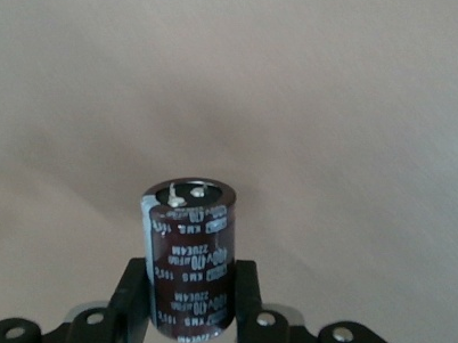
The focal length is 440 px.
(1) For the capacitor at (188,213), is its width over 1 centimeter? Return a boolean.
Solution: True
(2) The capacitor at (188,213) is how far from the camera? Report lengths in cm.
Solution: 13.0
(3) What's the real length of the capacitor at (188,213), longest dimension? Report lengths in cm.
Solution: 5.2
